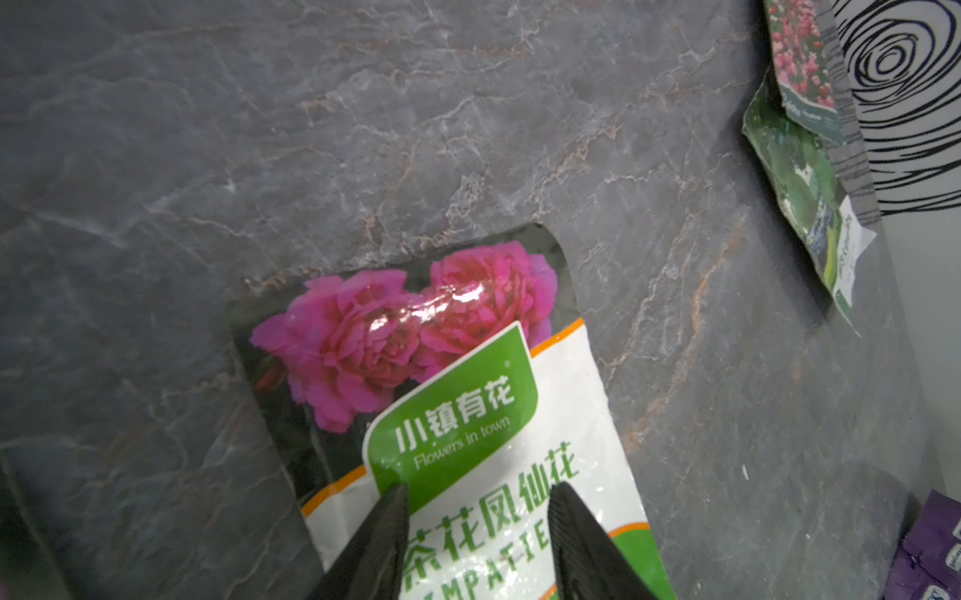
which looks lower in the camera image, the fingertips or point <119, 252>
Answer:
the fingertips
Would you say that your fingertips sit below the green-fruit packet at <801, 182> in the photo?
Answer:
yes
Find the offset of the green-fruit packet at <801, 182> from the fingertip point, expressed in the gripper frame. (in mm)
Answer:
right by 238 millimeters, up by 52 millimeters, forward by 194 millimeters
